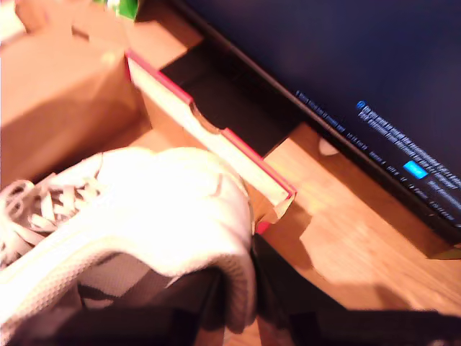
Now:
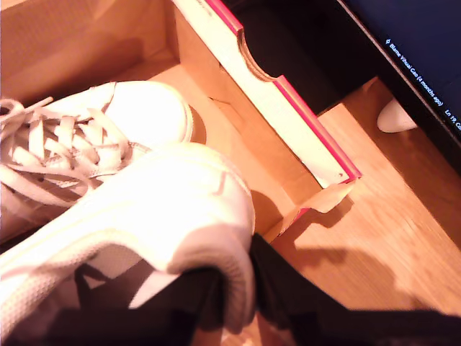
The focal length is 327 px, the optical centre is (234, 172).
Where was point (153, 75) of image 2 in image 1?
[131, 141]
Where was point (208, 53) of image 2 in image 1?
[172, 119]
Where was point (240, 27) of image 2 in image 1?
[191, 98]
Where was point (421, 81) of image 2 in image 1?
[327, 115]
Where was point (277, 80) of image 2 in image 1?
[224, 131]
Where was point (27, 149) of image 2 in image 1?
[41, 215]
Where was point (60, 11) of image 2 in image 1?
[55, 108]
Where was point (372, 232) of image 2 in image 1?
[331, 238]
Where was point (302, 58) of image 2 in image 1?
[250, 107]
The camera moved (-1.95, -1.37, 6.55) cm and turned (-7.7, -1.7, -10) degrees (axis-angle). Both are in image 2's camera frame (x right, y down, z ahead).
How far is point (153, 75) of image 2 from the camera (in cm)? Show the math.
Same point in image 1: (131, 141)
Lens distortion: small
With the camera's turn undone = (131, 141) rotated by (7.7, 1.7, 10) degrees = (150, 79)
Shift in y = 79 − 75 = 4 px, too small to triangulate
Depth ≈ 31.9 cm
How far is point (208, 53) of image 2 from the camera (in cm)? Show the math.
Same point in image 1: (172, 119)
Lens distortion: small
With the camera's turn undone = (172, 119) rotated by (7.7, 1.7, 10) degrees = (194, 64)
Shift in x = 194 − 208 = -14 px
Pixels from centre = 194 − 234 = -40 px
Depth = (focal length × move right − pixels from centre × move ahead) ÷ shift = (327 × (-1.95) − (-40) × 6.55) ÷ (-14) = (-637.65 − (-262)) ÷ (-14) = -375.65 ÷ (-14) = 26.8 cm
